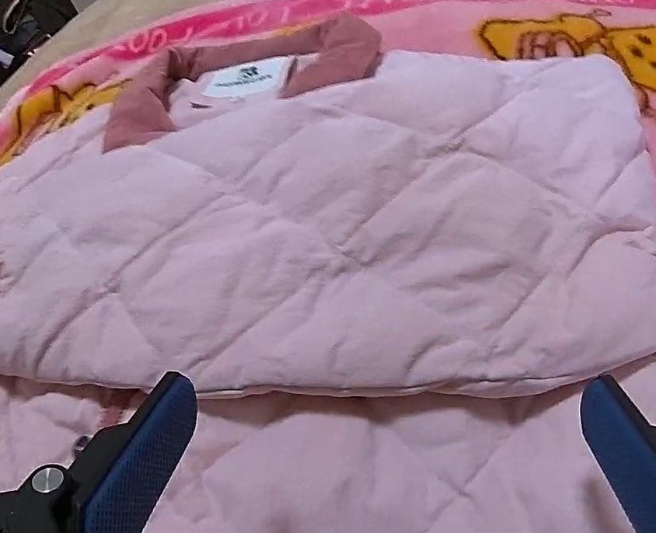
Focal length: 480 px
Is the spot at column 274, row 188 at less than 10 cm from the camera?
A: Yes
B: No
B: No

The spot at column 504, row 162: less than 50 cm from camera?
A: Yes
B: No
A: Yes

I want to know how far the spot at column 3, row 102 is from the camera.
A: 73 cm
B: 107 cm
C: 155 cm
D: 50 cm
A: 73 cm

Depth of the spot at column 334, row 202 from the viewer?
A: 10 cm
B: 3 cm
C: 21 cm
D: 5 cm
C: 21 cm

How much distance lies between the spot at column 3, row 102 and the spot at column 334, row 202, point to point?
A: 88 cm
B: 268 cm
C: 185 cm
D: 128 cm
A: 88 cm

